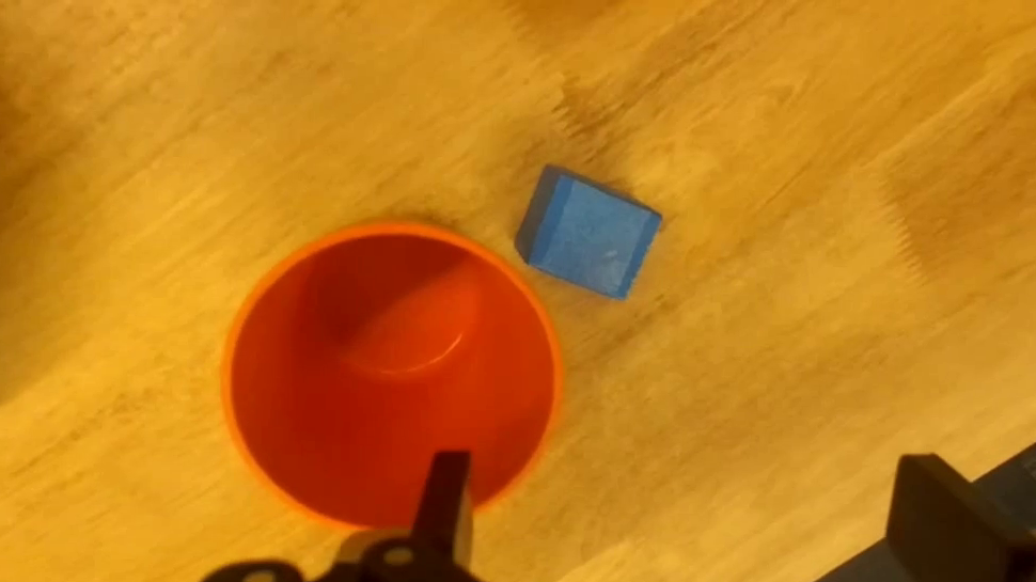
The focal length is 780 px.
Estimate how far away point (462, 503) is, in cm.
13.6
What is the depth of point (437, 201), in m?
0.249
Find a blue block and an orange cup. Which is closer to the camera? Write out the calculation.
Blue block: pixel (593, 233), depth ≈ 23.0 cm
Orange cup: pixel (395, 373), depth ≈ 26.2 cm
Compare the depths: 23.0 < 26.2
Closer to the camera: blue block
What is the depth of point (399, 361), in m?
0.261
